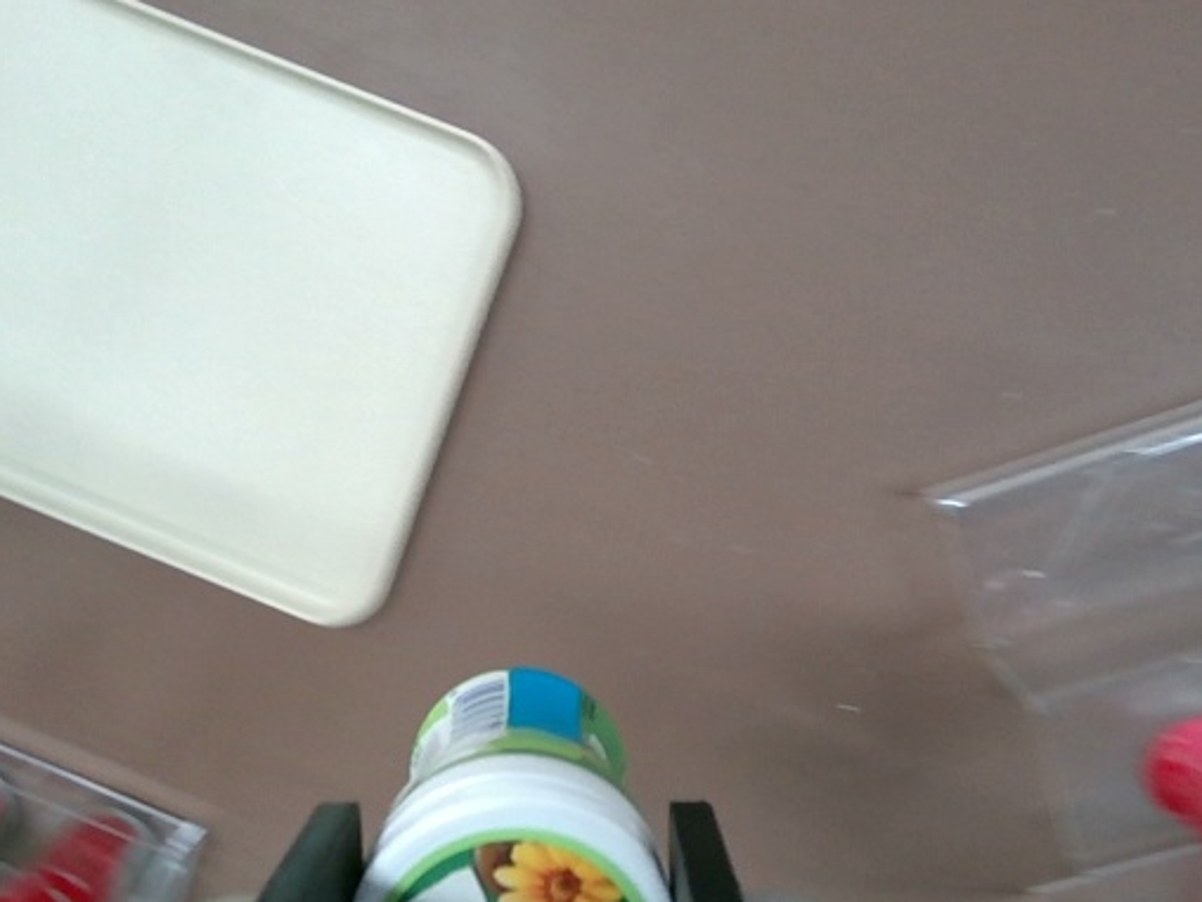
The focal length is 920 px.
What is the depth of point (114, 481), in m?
0.502
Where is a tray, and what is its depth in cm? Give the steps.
Pixel: (138, 311)
Edges: (8, 497), (196, 26)
Size in the image = √((196 − 8)² + (497 − 26)²) = 507 px
Physical size ≈ 27.3 cm
Distance = focal length × physical size ÷ size in the image = 920 × 27.3 ÷ 507 = 49.5 cm
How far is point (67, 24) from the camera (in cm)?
45.6
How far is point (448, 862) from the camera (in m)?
0.139
